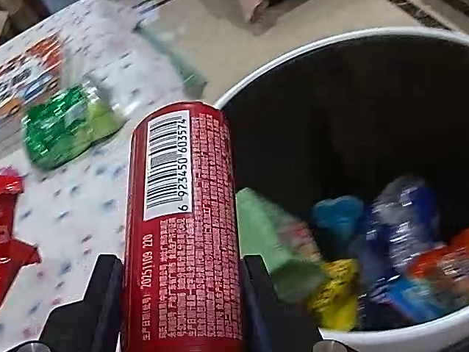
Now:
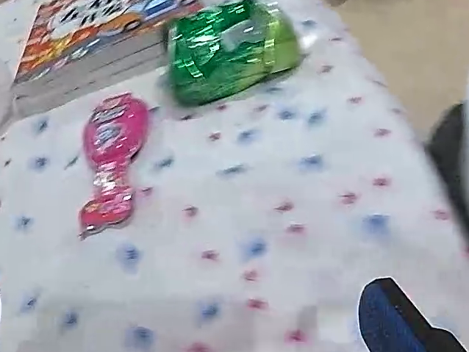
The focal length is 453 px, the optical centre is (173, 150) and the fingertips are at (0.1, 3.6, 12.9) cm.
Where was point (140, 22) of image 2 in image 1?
[19, 107]
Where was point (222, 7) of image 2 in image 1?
[68, 91]
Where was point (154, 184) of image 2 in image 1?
[19, 230]
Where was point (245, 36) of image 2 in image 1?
[77, 114]
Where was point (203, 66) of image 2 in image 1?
[48, 142]
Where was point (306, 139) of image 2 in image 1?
[108, 189]
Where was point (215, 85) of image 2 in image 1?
[56, 155]
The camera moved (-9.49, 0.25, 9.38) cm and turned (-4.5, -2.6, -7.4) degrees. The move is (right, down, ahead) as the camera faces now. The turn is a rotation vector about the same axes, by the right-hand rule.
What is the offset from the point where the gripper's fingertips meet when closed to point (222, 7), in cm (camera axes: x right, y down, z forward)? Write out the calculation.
Same point in image 1: (68, 91)
Lens distortion: small
Corrected for the turn = (68, 91) rotated by (4.5, 2.6, 7.4) degrees = (99, 43)
Shift in x = 99 − 222 = -123 px
Pixels from centre = 99 − 173 = -74 px
Depth = (focal length × move right − pixels from centre × move ahead) / shift = (453 × (-9.49) − (-74) × 9.38) / (-123) = (-4298.97 − (-694.12)) / (-123) = -3604.85 / (-123) = 29.3 cm
Right of the camera ≈ 3.3 cm
Down from the camera ≈ -9.6 cm
Offset = (right, down, depth) − fingertips = (3.3, -9.6, 29.3) − (0.1, 3.6, 12.9) = (3.2, -13.2, 16.4) cm
Between the fingers? no
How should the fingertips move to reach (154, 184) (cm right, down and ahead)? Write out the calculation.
Same point in image 1: (19, 230)
Lens distortion: too large to triangulate
Estimated depth ≈ 22.9 cm
Right of the camera = (x − centre x) × depth / focal length = (154 − 173) × 22.9 / 453 = -1.0 cm
Down from the camera = (y − centre y) × depth / focal length = (184 − 150) × 22.9 / 453 = 1.7 cm
Offset = (right, down, depth) − fingertips = (-1.0, 1.7, 22.9) − (0.1, 3.6, 12.9) = (-1.1, -1.9, 10.0) cm
Between the fingers? no
